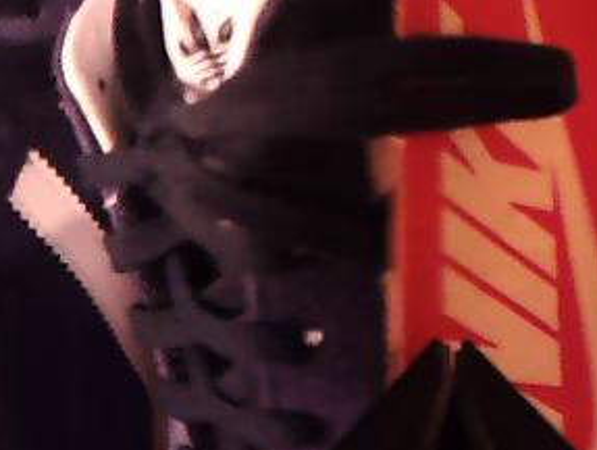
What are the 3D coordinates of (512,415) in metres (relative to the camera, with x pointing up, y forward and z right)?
(-0.021, 0.105, 0.024)

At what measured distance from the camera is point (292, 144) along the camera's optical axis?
138 mm

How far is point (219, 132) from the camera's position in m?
0.143

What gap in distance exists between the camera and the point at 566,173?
0.169 meters

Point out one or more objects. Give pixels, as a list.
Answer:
- dark shoe (154, 207)

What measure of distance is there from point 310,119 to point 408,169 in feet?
0.053

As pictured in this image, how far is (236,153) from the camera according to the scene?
5.63 inches

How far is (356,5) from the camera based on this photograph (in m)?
0.138

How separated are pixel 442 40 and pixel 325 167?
0.083ft

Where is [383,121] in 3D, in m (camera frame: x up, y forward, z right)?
(0.014, 0.131, 0.012)

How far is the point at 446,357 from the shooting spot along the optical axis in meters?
0.122

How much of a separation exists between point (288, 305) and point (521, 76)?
5.0 cm

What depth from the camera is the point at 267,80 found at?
13.7cm

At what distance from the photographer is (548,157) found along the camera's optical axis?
16.4cm

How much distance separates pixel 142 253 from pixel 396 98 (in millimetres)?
60
